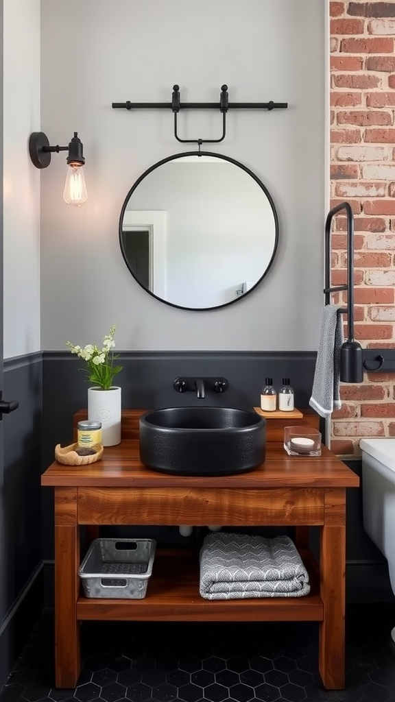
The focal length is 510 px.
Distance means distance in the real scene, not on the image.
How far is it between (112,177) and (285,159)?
0.72 meters

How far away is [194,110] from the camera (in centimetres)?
211

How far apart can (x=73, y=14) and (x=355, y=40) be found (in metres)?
1.15

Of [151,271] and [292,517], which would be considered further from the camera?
[151,271]

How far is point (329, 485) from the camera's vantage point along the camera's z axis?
160 cm

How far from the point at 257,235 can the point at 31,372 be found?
1.06m

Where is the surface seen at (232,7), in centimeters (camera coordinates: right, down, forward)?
(14, -141, 211)

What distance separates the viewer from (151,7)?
2.10 m

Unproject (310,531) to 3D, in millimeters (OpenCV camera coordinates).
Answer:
(475, 756, 2146)

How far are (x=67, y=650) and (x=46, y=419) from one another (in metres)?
0.87

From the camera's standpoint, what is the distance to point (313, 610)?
163cm

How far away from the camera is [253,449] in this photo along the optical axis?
162 cm

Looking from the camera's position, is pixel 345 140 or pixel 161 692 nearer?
pixel 161 692

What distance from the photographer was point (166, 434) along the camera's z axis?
5.25 feet

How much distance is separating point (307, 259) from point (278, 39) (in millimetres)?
909

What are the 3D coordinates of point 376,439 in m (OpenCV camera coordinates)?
(0.73, 0.36, 2.09)

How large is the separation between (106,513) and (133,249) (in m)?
1.05

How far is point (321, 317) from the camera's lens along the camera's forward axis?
2.13 meters

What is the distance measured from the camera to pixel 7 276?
1769 mm

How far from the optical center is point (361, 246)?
2.08 metres

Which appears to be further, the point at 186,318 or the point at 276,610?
the point at 186,318
